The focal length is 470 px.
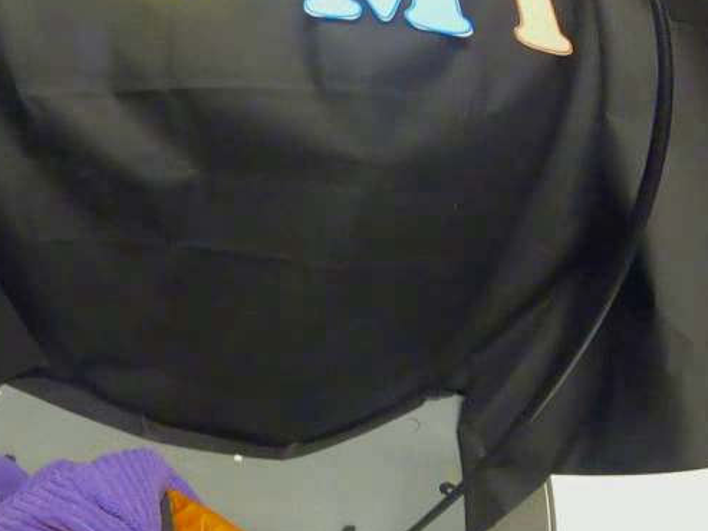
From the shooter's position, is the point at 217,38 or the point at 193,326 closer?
the point at 217,38

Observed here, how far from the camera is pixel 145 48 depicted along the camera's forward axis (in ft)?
2.451

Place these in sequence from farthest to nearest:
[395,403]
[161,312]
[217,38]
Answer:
[395,403] > [161,312] > [217,38]

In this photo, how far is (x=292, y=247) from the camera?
94.5 cm

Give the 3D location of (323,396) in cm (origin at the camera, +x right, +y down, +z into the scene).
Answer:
(-6.2, 38.6, 118.3)

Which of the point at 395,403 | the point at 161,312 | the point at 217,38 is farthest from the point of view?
the point at 395,403

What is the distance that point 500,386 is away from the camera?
3.999ft

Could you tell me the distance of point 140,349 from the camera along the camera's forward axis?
0.988 meters

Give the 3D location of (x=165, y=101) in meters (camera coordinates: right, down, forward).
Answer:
(-0.335, -0.368, 0.792)

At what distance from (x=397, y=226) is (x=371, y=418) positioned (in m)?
0.668

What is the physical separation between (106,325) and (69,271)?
17.2 centimetres

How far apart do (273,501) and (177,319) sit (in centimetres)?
61.9

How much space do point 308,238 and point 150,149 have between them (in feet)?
1.235

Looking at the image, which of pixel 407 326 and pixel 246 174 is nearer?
pixel 246 174

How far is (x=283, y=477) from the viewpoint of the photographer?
3.709ft

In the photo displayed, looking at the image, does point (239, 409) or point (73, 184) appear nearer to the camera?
point (73, 184)

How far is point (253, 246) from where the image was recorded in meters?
0.930

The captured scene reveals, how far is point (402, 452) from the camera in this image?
1244mm

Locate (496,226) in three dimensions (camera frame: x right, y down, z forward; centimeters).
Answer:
(34.0, -10.0, 103.9)

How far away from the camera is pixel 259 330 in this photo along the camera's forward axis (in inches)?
40.33

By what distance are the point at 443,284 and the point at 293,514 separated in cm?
74.7

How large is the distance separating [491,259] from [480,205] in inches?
6.41

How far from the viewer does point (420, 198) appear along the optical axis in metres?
0.954
